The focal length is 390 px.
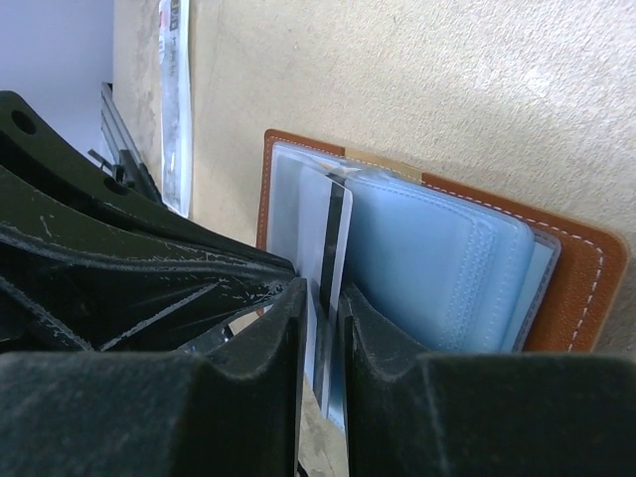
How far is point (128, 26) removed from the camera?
1.507ft

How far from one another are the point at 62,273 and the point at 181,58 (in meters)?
0.22

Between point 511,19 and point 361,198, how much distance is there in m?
0.06

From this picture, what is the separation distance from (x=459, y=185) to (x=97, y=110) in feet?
2.25

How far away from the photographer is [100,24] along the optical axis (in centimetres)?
55.5

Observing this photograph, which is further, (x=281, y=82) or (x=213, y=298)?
(x=281, y=82)

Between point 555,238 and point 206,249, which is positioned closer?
point 555,238

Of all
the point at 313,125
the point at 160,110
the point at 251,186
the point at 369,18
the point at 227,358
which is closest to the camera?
the point at 227,358

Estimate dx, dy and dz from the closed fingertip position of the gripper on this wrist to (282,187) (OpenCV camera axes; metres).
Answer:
(-0.018, -0.041, 0.025)

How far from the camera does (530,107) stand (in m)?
0.10

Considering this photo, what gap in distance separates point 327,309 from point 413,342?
0.05 m

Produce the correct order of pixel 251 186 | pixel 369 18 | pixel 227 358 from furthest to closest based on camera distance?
pixel 251 186 > pixel 369 18 > pixel 227 358

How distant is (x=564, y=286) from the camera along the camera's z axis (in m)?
0.09

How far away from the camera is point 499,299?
9.2 centimetres

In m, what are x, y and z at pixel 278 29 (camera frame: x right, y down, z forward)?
(-0.023, -0.106, 0.191)

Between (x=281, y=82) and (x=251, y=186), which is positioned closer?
(x=281, y=82)

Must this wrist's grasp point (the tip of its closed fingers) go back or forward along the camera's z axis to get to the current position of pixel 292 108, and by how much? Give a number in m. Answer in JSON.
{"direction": "forward", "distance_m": 0.037}

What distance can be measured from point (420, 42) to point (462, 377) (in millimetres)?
119

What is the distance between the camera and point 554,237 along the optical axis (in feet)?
0.29

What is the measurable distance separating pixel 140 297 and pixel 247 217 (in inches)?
3.84

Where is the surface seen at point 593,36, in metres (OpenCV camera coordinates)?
(0.060, -0.046, 0.086)

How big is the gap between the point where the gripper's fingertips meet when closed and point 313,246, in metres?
0.01

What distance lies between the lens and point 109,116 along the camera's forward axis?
586mm

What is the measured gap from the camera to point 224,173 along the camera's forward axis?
0.847 feet

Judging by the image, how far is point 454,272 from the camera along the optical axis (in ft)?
0.33

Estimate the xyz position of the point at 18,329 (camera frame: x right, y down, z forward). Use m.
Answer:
(-0.092, 0.026, 0.115)

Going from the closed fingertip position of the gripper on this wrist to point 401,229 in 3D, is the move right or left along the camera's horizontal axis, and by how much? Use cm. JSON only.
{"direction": "right", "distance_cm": 2.4}
